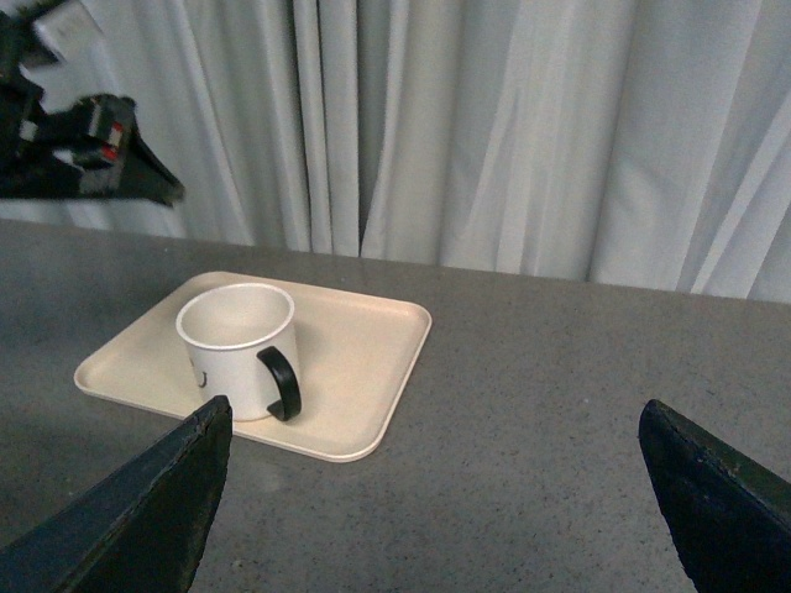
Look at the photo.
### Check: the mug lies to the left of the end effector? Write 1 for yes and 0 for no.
1

